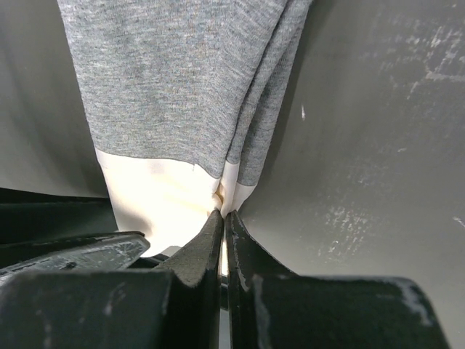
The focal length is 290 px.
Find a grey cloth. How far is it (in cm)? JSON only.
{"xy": [183, 79], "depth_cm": 10.2}
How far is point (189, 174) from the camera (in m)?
0.13
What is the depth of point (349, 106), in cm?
10.1
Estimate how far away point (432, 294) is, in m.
0.14
